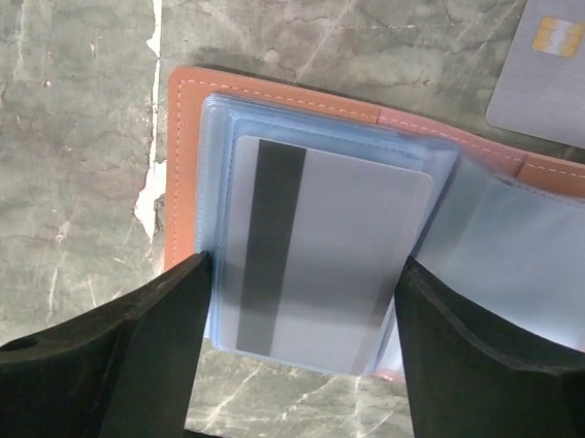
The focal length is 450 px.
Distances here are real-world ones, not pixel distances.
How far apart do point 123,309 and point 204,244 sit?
0.163ft

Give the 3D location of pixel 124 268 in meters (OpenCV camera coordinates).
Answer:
(-0.062, 0.018, 0.171)

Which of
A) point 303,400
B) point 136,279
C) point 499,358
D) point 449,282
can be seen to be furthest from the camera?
point 303,400

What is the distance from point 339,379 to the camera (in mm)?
185

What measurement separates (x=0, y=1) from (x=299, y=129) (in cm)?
9.3

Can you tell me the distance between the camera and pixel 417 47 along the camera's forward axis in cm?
11.9

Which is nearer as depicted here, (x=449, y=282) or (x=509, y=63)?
(x=509, y=63)

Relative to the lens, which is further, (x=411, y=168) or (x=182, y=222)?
(x=182, y=222)

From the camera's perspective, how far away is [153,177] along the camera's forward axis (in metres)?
0.150

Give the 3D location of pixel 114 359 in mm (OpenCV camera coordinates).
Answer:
(-31, 25, 81)

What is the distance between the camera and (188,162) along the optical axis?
141 mm

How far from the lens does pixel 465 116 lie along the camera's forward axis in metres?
0.127

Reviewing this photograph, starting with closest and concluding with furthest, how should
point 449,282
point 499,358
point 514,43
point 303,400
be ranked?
point 499,358, point 514,43, point 449,282, point 303,400

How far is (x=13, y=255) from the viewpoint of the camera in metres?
0.175

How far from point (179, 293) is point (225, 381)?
9.5cm

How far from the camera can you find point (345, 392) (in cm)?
18.9

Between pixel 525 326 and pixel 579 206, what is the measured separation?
0.045m

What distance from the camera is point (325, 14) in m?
0.119

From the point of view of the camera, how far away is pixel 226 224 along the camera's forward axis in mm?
134

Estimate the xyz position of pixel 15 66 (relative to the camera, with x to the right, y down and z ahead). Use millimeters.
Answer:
(-83, -46, 138)

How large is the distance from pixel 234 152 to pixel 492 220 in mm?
76

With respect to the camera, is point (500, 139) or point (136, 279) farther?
point (136, 279)
